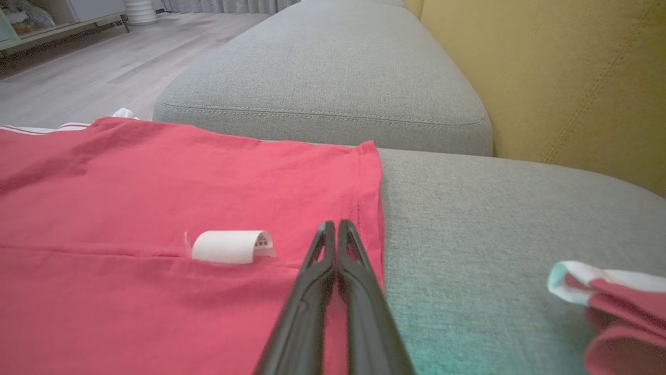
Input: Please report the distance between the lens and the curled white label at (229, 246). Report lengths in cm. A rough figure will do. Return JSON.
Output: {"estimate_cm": 11}
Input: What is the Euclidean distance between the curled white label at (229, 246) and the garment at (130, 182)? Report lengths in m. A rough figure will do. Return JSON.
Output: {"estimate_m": 0.11}
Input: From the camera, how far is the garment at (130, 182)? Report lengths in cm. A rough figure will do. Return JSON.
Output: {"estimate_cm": 16}
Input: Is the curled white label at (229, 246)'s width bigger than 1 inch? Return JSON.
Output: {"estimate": false}
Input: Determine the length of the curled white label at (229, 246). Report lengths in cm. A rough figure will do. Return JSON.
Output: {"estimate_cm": 3}
